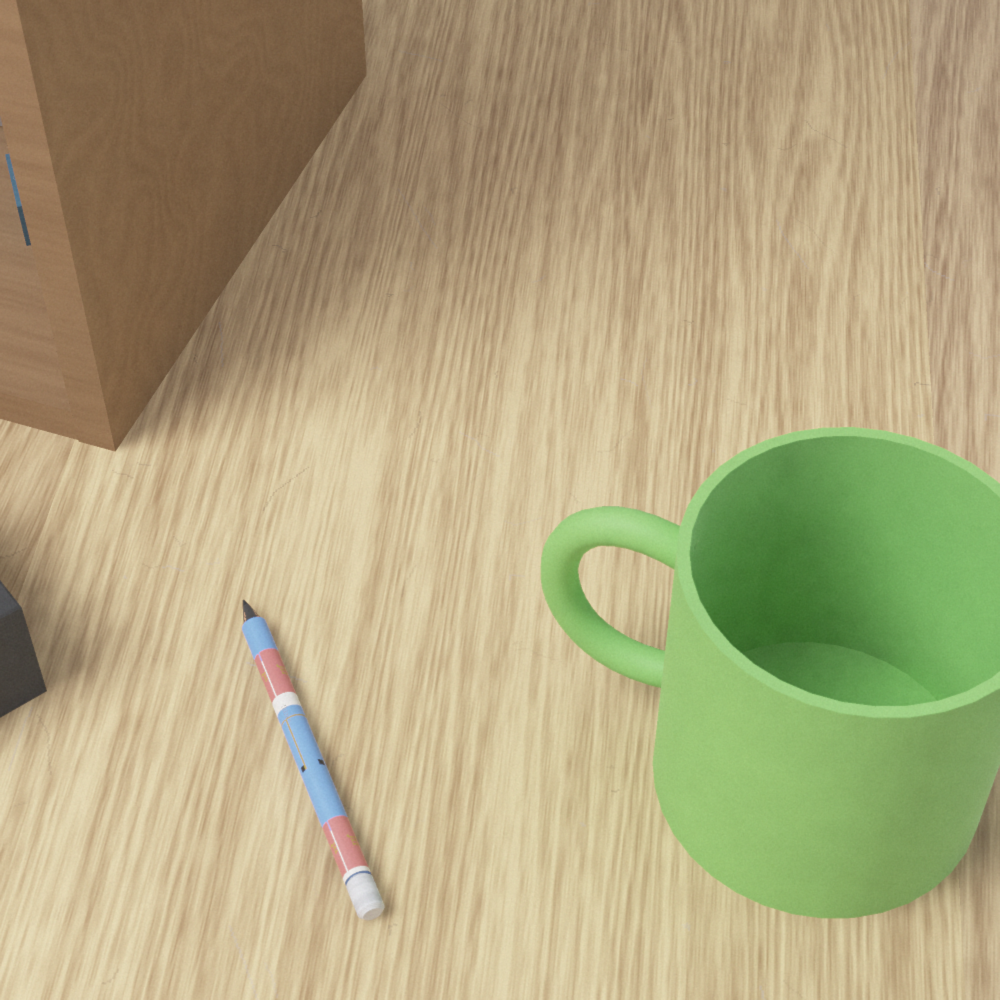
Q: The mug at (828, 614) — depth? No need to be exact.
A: The mug at (828, 614) has a depth from the camera of 51 centimetres.
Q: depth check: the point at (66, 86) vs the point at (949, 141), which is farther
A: Of the point at (66, 86) and the point at (949, 141), the one farther from the camera is the point at (949, 141).
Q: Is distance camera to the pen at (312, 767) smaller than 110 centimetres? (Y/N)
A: Y
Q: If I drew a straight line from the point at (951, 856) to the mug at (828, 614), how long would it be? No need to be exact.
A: Measured in 3D, the distance from the point at (951, 856) to the mug at (828, 614) is 8 centimetres.
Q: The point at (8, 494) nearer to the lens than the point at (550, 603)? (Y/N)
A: N
